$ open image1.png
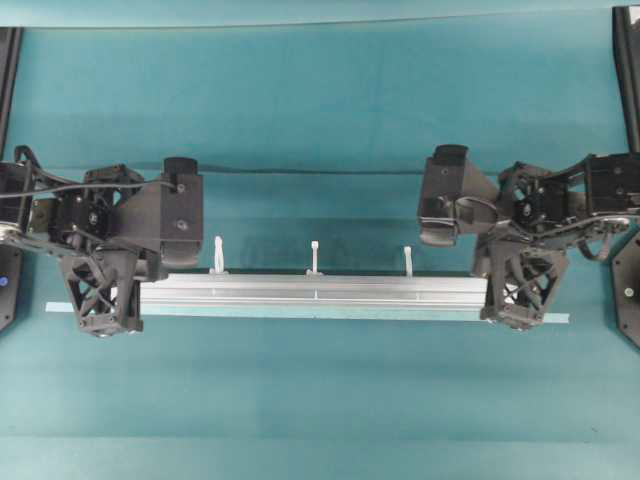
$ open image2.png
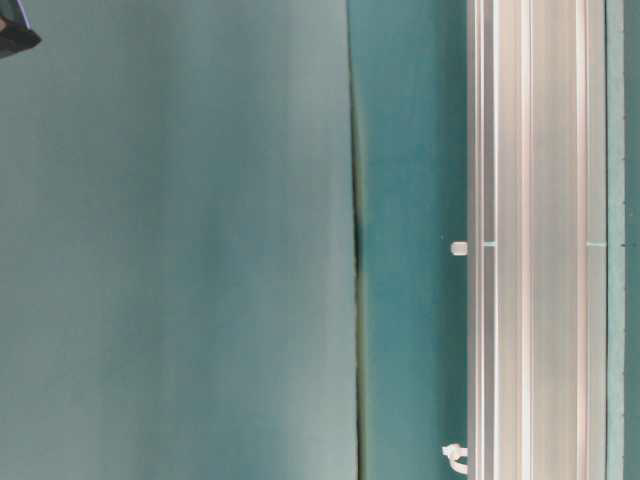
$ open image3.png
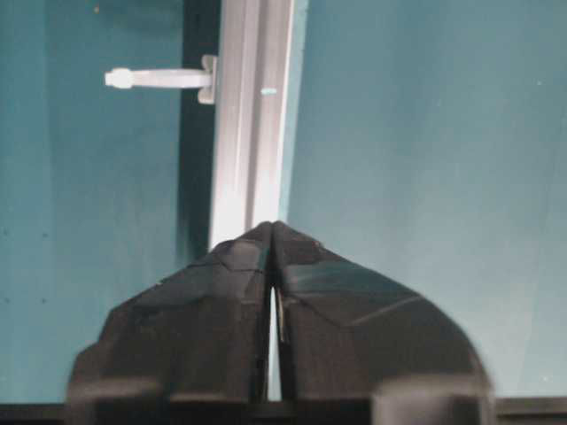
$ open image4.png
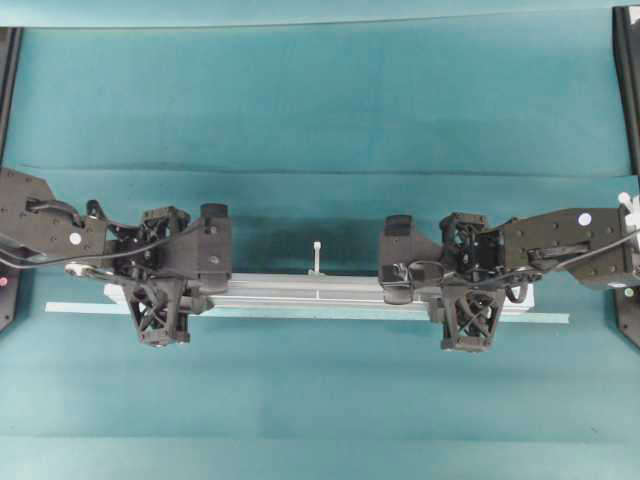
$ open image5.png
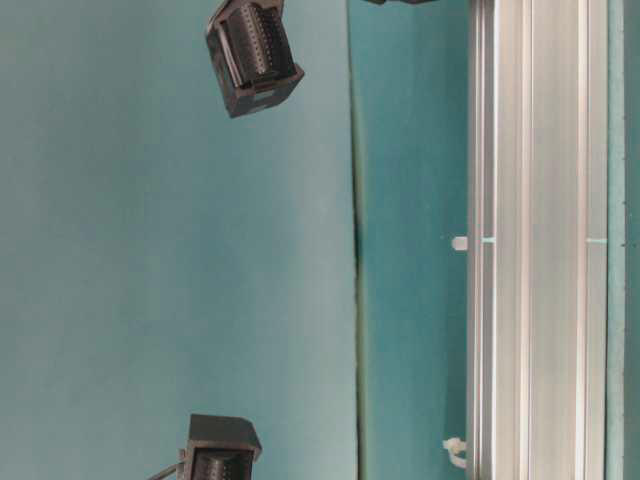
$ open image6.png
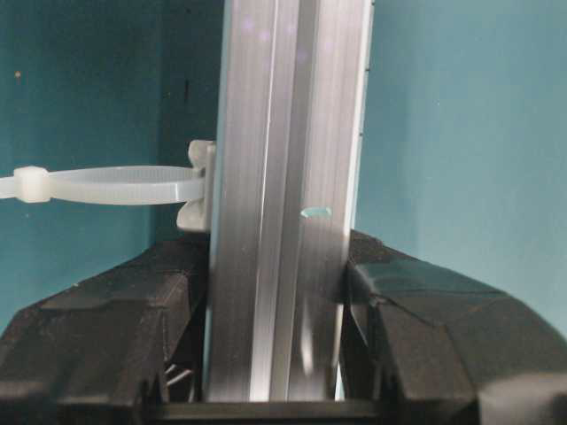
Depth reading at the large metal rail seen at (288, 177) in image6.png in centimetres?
11.1

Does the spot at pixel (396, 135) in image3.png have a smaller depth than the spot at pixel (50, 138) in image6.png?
no

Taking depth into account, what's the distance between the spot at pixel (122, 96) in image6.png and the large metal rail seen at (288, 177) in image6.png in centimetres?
7.8

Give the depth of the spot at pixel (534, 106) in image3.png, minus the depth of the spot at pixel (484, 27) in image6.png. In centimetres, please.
13.6

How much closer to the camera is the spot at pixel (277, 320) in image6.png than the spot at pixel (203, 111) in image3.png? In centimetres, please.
18.3

